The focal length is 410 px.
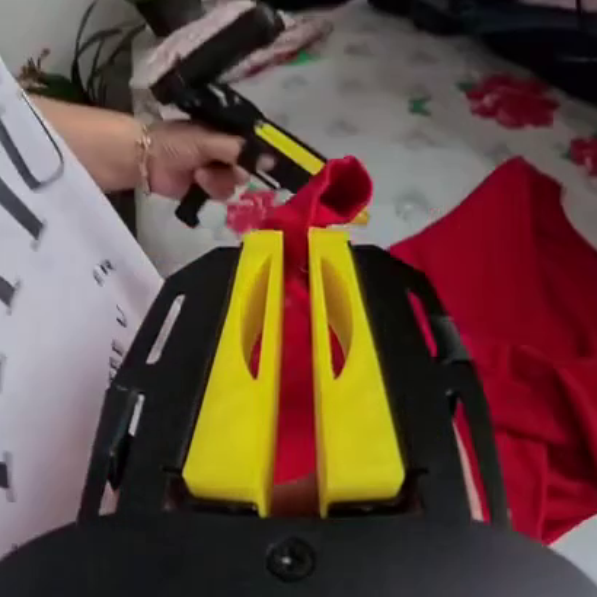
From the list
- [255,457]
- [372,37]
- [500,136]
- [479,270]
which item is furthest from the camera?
[372,37]

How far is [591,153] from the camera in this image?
0.398 meters

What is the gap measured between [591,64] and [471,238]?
324mm

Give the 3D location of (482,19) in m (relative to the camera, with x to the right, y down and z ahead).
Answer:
(0.281, -0.399, 0.478)

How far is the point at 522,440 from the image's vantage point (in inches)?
11.01

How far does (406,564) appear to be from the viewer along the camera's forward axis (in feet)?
0.158

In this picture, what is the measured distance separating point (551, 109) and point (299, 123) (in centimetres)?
36.5

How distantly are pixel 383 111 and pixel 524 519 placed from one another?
51.8 cm

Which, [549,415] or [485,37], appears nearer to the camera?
[549,415]

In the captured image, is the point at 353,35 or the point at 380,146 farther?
the point at 353,35

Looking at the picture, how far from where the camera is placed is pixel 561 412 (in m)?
0.275

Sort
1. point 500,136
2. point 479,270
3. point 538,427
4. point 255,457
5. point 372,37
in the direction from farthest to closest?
1. point 372,37
2. point 500,136
3. point 479,270
4. point 538,427
5. point 255,457

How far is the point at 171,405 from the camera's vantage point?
2.89 inches

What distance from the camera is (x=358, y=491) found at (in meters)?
0.063

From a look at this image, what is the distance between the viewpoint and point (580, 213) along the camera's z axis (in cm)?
36.6

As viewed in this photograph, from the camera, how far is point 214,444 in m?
0.068

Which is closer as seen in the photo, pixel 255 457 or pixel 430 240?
pixel 255 457

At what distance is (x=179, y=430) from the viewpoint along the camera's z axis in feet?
0.228

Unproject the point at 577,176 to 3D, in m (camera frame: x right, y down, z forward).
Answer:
(0.319, -0.127, 0.390)

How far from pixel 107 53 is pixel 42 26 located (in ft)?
0.897

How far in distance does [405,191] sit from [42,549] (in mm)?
461

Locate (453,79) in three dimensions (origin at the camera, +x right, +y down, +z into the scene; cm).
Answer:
(24.1, -32.4, 53.8)

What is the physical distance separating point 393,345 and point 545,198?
0.389 m
